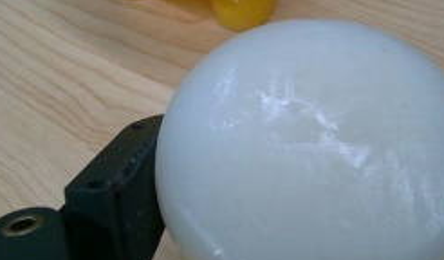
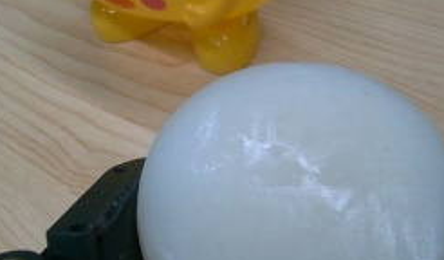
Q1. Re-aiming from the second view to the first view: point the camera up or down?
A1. Down

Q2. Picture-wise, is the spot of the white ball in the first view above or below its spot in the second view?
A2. Above

